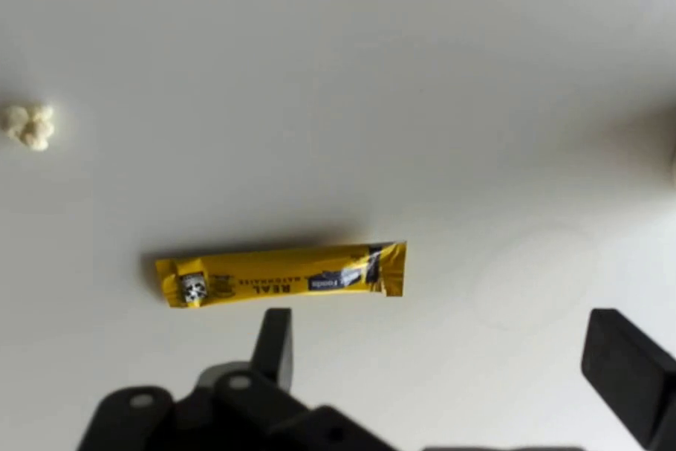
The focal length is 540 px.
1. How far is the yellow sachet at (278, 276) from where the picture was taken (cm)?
I'd say 23.7 centimeters.
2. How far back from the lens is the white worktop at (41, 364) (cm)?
26.1 centimeters or so.
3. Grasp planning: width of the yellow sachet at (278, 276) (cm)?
Around 2.1 centimeters across.
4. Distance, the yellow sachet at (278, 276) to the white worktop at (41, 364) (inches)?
About 5.0 inches apart.
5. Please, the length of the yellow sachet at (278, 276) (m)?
Estimated 0.107 meters.
